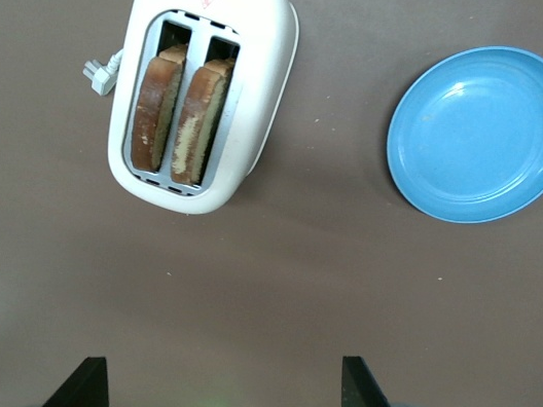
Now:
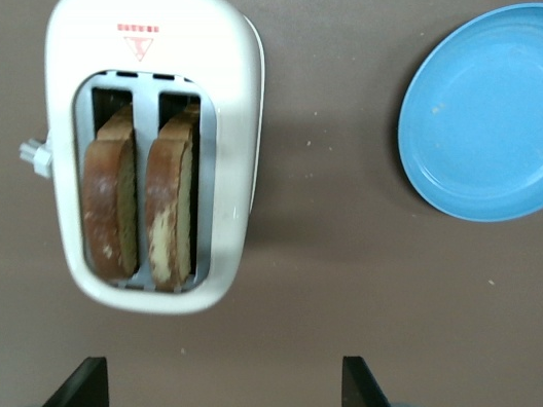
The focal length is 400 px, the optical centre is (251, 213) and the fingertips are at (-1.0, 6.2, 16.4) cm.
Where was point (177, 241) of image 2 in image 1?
[196, 144]
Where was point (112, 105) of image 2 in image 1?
[172, 42]
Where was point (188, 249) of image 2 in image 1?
[201, 161]
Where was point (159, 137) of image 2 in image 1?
[204, 66]
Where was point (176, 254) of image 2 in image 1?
[193, 154]
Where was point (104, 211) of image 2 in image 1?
[151, 107]
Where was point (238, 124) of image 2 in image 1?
[262, 74]
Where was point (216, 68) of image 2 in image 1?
[257, 27]
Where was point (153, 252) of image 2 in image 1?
[178, 147]
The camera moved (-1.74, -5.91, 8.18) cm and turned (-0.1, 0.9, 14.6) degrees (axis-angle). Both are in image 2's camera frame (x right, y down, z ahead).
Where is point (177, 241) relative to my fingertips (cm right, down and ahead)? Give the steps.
In image 1: (196, 144)
Lens distortion: small
Corrected for the turn = (196, 144) rotated by (0.1, -0.9, -14.6) degrees = (174, 160)
Disparity in y = 160 - 241 = -81 px
Pixels from centre = 160 - 213 = -53 px
Depth = (focal length * move down - pixels from centre * move ahead) / disparity = (400 * (-5.91) - (-53) * 8.18) / (-81) = (-2364 - (-433.54)) / (-81) = -1930.46 / (-81) = 23.8 cm
Right of the camera = (x - centre x) * depth / focal length = (177 - 251) * 23.8 / 400 = -4.4 cm
Down from the camera = (y - centre y) * depth / focal length = (241 - 213) * 23.8 / 400 = 1.7 cm
From the fingertips = (right, down, depth) - fingertips = (-4.4, 1.7, 23.8) - (-1.0, 6.2, 16.4) = (-3.4, -4.5, 7.4) cm
Between the fingers? no
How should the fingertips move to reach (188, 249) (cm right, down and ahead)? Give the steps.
In image 1: (201, 161)
Lens distortion: small
Corrected for the turn = (201, 161) rotated by (0.1, -0.9, -14.6) degrees = (183, 175)
Disparity in y = 175 - 249 = -74 px
Pixels from centre = 175 - 213 = -38 px
Depth = (focal length * move down - pixels from centre * move ahead) / disparity = (400 * (-5.91) - (-38) * 8.18) / (-74) = (-2364 - (-310.84)) / (-74) = -2053.16 / (-74) = 27.7 cm
Right of the camera = (x - centre x) * depth / focal length = (188 - 251) * 27.7 / 400 = -4.4 cm
Down from the camera = (y - centre y) * depth / focal length = (249 - 213) * 27.7 / 400 = 2.5 cm
From the fingertips = (right, down, depth) - fingertips = (-4.4, 2.5, 27.7) - (-1.0, 6.2, 16.4) = (-3.4, -3.7, 11.3) cm
Between the fingers? no
